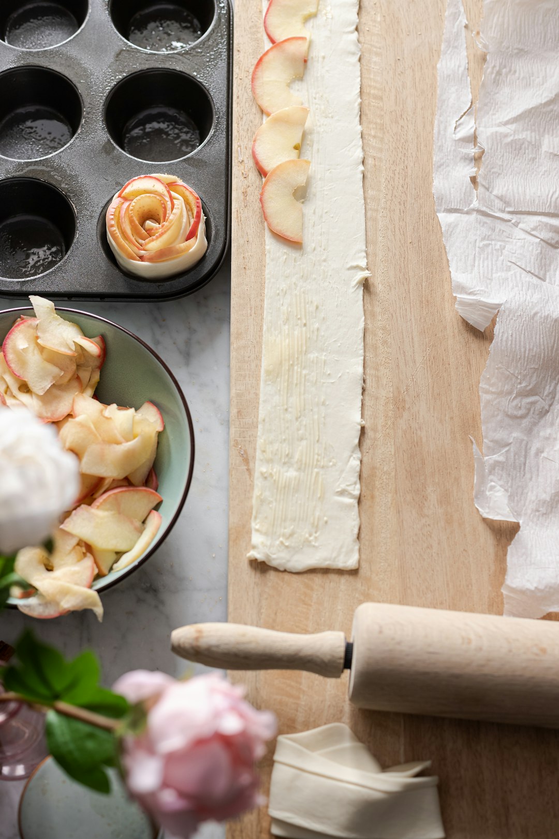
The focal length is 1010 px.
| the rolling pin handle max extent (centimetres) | 10 |
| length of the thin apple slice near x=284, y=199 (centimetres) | 5 |
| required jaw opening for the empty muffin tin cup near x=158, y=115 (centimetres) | 7 |
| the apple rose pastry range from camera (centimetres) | 68 |
